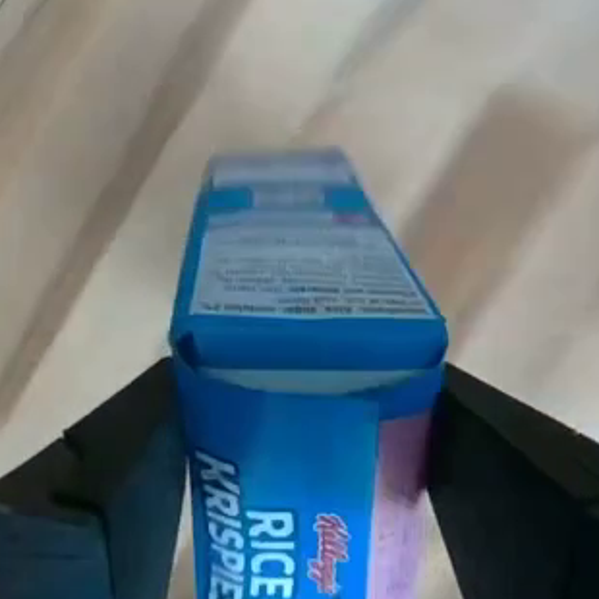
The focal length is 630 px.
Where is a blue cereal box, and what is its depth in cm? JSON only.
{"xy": [302, 315], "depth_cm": 8.8}
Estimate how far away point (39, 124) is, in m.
0.228
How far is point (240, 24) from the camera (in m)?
0.219
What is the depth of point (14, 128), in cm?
22.9
